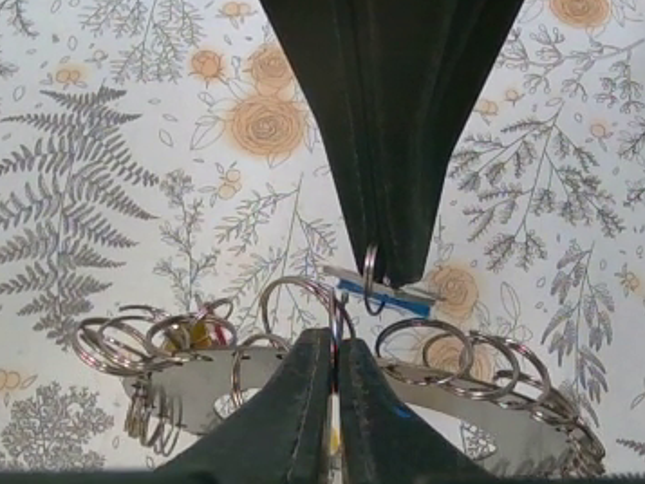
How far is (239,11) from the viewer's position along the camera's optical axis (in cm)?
44.6

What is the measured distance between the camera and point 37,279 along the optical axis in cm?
36.8

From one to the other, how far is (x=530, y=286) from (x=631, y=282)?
56 mm

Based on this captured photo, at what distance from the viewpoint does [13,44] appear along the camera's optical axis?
0.431m

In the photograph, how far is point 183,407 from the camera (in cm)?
19.5

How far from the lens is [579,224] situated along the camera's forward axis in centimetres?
38.8

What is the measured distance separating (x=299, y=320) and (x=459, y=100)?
228 millimetres

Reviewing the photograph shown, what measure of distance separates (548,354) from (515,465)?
0.590 feet

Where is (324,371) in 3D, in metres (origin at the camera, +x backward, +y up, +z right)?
(-0.118, -0.022, 0.000)

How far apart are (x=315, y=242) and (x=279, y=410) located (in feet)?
0.928

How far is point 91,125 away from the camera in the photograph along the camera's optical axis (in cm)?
40.8

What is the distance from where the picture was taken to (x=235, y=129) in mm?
409

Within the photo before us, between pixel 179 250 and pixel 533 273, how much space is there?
0.188 m

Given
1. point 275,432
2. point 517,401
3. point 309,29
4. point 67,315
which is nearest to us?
point 275,432

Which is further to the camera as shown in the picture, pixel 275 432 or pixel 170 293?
pixel 170 293

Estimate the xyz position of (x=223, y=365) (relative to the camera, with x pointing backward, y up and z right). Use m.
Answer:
(-0.171, -0.030, -0.024)

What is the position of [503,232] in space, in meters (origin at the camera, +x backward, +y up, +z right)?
(-0.386, 0.005, 0.099)

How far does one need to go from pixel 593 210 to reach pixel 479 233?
6.8cm

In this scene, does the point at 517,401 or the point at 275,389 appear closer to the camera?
the point at 275,389

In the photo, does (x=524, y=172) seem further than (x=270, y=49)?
No

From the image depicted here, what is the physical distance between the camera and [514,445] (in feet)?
0.586

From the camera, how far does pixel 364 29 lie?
4.55 inches

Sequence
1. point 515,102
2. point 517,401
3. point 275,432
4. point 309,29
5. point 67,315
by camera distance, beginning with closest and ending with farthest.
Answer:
point 275,432 → point 309,29 → point 517,401 → point 67,315 → point 515,102
